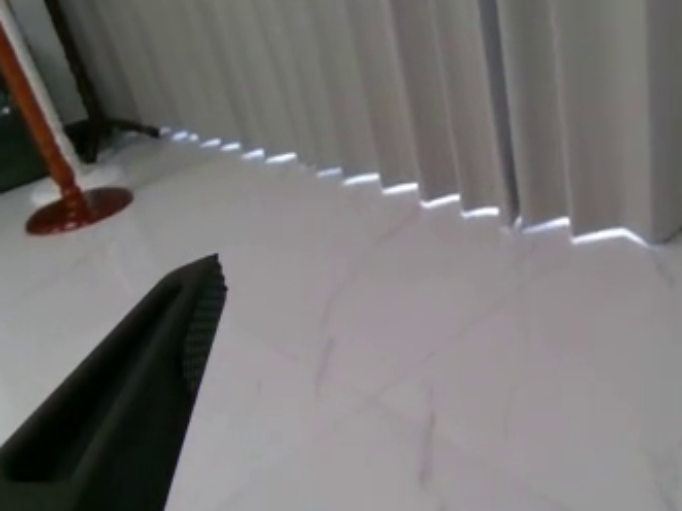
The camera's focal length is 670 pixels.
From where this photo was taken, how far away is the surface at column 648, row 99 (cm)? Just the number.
141.6
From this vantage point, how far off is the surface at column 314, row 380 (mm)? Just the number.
1404
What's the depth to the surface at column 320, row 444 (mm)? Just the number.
1229
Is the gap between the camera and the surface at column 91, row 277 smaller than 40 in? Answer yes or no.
no
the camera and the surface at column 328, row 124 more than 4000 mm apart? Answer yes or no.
no
